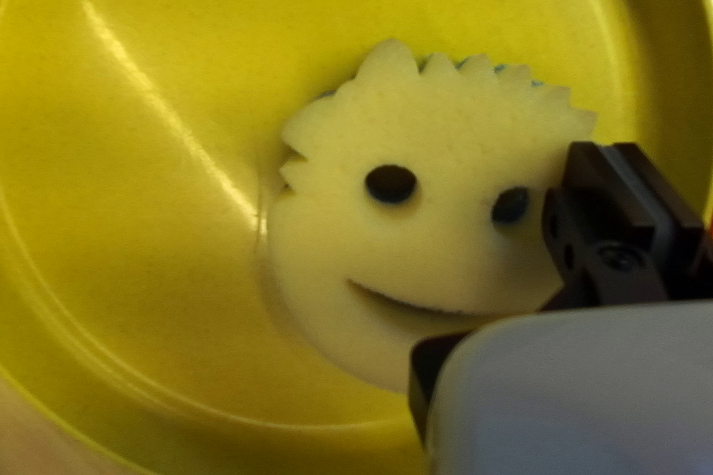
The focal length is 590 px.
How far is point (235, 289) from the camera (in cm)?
21.0
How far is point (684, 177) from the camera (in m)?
0.19
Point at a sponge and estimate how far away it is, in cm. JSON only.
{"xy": [435, 253], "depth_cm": 16.9}
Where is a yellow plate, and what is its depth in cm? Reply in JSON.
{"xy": [114, 155], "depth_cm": 19.7}
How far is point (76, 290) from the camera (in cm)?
20.7
